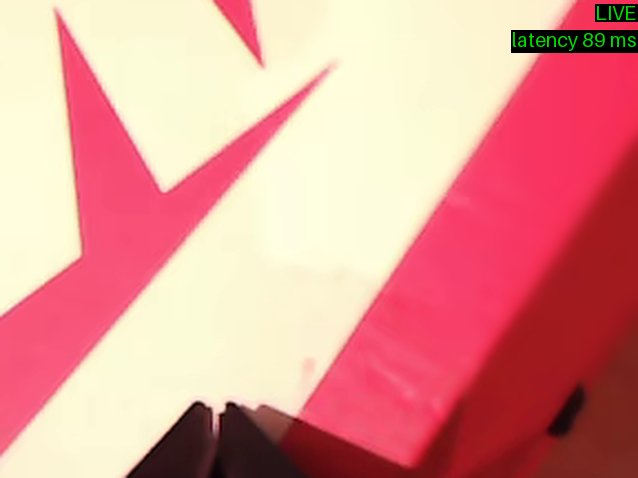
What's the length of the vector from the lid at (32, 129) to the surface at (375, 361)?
78 mm
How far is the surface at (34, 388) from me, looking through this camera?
153 mm
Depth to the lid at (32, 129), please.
168 mm
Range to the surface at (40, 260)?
159 mm
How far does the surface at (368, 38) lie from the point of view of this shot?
141 mm
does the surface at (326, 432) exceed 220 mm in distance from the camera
no
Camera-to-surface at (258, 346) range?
135 mm
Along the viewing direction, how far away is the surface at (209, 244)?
144 mm
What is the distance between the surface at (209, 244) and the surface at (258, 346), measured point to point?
18 mm
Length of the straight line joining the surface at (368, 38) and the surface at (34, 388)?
73 mm
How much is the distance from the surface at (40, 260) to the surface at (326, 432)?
60 mm
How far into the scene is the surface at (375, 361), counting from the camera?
126 mm
